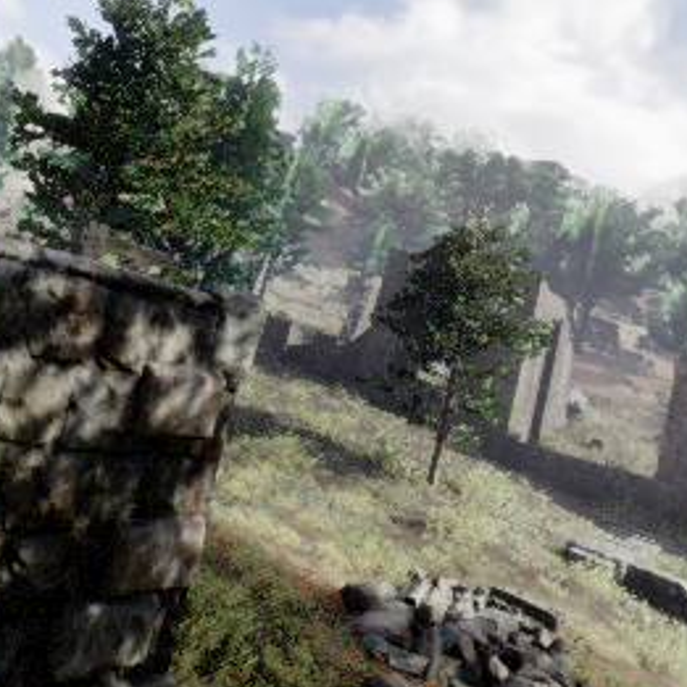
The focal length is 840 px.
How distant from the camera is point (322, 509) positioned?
19.4 metres

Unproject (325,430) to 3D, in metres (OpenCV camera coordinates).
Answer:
(-0.77, 2.53, 26.97)

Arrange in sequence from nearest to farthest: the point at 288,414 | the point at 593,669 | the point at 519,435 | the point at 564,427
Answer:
the point at 593,669 → the point at 288,414 → the point at 519,435 → the point at 564,427

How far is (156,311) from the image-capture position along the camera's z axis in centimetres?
443

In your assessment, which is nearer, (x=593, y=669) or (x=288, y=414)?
(x=593, y=669)

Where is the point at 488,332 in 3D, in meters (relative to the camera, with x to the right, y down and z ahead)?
(3.70, -0.44, 24.34)

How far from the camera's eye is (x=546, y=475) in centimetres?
3306

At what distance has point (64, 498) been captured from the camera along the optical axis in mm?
4164

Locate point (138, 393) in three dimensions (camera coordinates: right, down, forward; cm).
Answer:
(-110, 26, 443)

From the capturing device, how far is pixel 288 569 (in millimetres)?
15031

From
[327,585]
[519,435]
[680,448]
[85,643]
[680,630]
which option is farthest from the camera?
[519,435]

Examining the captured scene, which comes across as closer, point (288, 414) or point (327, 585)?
point (327, 585)

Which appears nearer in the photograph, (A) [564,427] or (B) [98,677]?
(B) [98,677]

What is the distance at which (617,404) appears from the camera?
167 feet

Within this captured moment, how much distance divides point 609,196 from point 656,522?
46.6m

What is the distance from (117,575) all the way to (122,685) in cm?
70

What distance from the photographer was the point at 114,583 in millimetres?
4509

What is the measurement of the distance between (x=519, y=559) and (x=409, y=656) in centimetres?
842

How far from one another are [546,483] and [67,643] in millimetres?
28842

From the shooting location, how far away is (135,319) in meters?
4.31

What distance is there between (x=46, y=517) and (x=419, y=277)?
66.5 ft

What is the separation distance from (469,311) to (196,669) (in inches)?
623

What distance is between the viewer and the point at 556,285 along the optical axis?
73748mm
